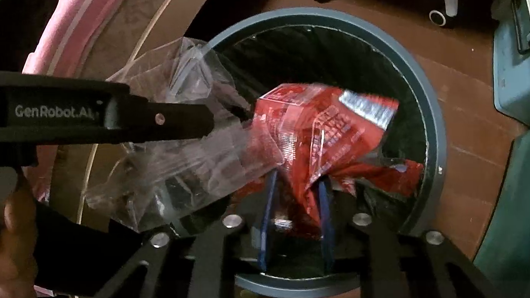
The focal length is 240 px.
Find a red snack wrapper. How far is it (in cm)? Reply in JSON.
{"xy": [322, 127], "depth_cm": 11.1}
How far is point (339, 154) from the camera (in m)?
0.11
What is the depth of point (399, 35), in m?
0.51
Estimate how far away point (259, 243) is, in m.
0.07
